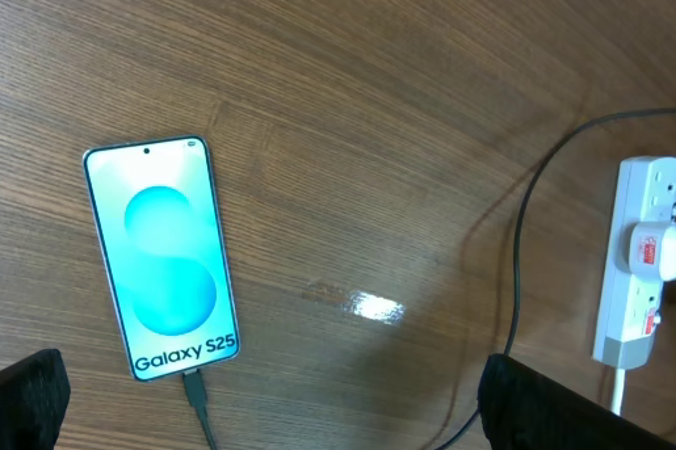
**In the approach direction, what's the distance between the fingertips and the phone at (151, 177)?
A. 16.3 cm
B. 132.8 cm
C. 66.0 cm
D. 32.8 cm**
A. 16.3 cm

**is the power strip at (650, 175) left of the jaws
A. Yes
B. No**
B. No

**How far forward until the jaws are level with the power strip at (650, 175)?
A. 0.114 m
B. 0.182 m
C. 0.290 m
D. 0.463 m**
C. 0.290 m

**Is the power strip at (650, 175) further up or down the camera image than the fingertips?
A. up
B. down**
A. up

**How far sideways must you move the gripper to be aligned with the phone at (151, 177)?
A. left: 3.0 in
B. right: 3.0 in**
A. left: 3.0 in

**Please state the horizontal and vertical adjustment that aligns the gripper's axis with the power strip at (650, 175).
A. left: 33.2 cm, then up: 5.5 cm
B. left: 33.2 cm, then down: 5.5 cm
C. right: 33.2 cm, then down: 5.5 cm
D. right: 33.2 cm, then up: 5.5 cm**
C. right: 33.2 cm, then down: 5.5 cm

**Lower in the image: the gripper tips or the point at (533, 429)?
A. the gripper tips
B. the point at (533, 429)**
B. the point at (533, 429)

